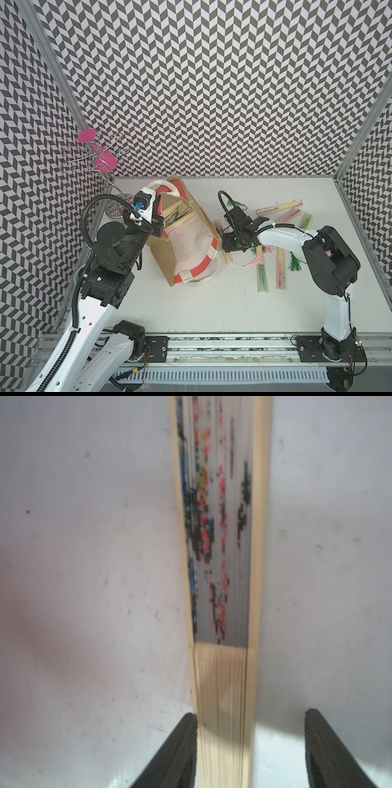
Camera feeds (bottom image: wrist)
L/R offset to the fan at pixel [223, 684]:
0.002 m to the left
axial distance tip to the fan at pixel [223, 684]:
0.010 m
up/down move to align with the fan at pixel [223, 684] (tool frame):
0.010 m up
